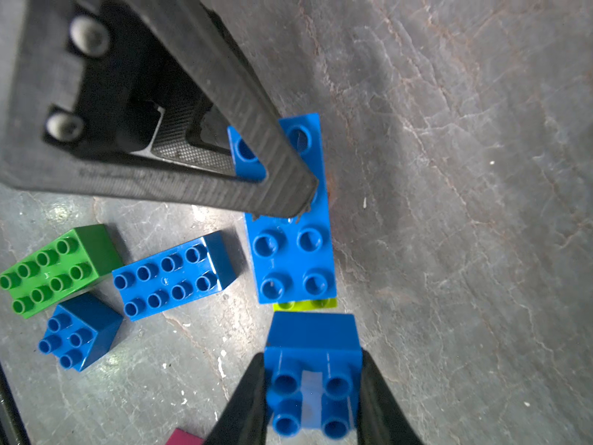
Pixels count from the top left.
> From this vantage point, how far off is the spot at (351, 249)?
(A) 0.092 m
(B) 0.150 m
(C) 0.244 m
B
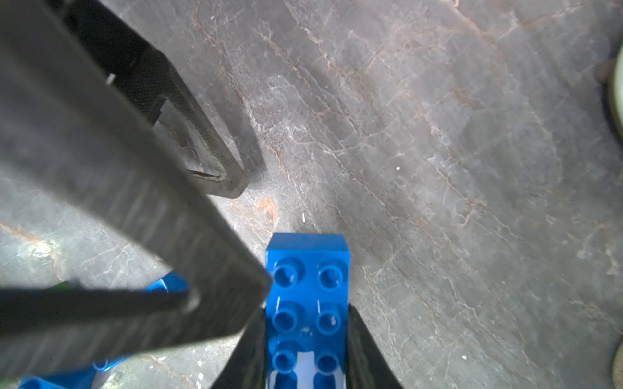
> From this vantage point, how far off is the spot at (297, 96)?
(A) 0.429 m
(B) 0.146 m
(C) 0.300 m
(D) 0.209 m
B
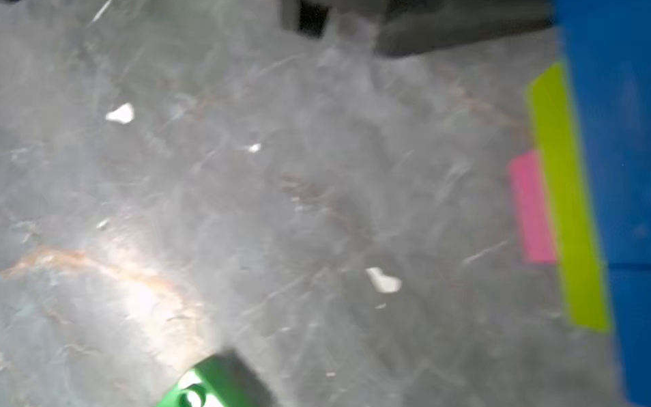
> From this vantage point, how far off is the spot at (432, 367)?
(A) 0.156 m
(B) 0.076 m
A
